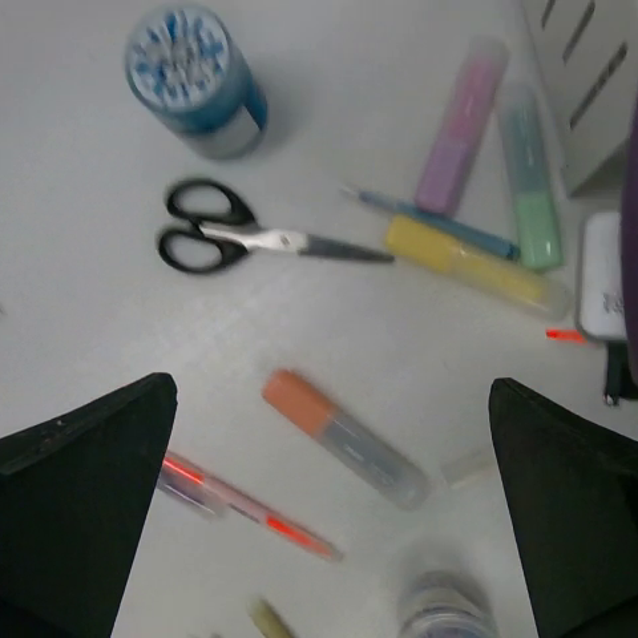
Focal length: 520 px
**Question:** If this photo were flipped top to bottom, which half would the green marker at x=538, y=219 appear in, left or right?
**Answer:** Right.

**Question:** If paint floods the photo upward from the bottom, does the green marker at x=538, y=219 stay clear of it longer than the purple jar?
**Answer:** Yes.

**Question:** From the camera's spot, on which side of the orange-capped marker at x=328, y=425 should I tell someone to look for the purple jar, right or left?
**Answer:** Right.

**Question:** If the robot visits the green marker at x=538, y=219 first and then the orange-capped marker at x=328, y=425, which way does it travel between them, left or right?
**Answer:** Left.

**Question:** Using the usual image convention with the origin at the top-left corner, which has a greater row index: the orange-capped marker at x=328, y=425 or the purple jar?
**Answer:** The purple jar.

